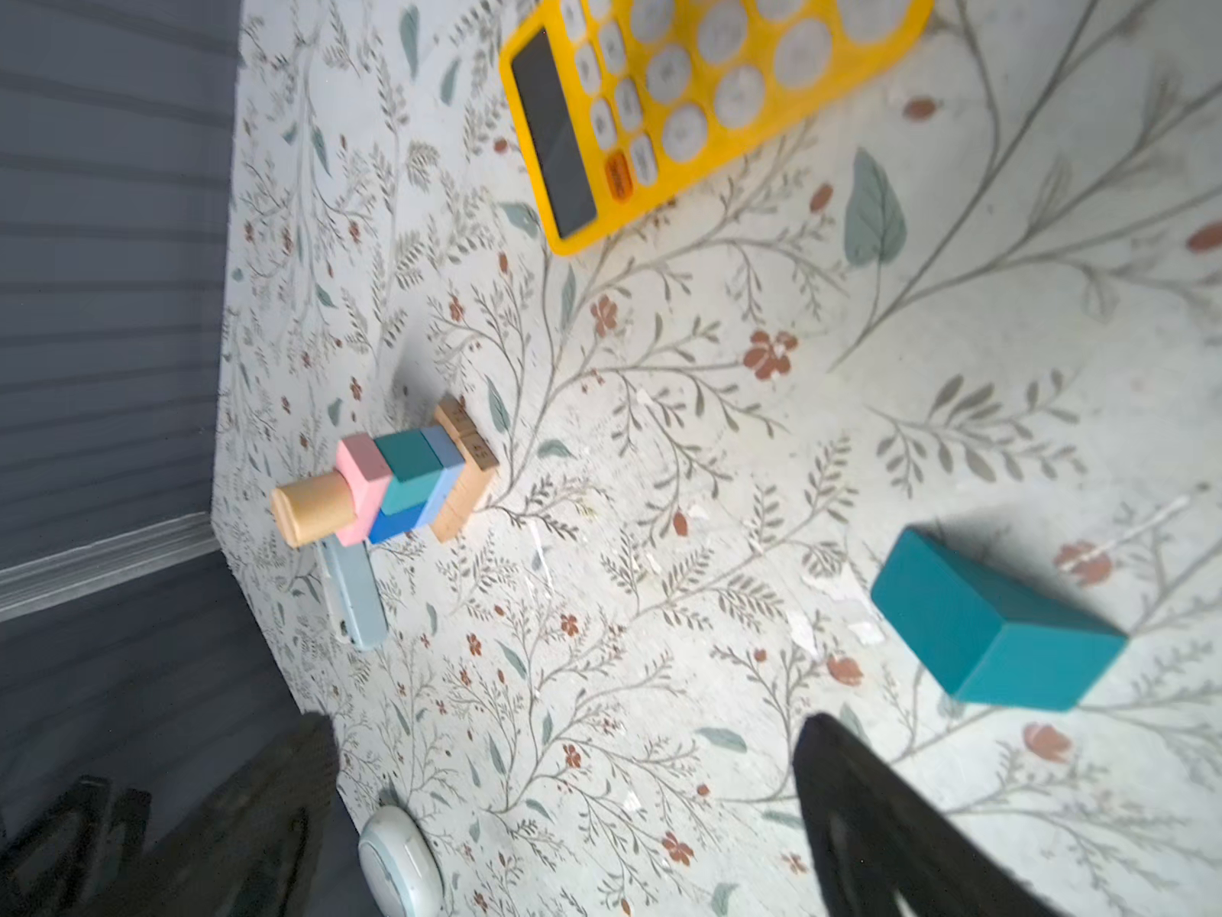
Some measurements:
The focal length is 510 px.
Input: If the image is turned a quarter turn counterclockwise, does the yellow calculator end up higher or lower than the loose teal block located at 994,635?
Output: Lower.
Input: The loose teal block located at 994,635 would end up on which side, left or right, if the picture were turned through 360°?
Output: Right.
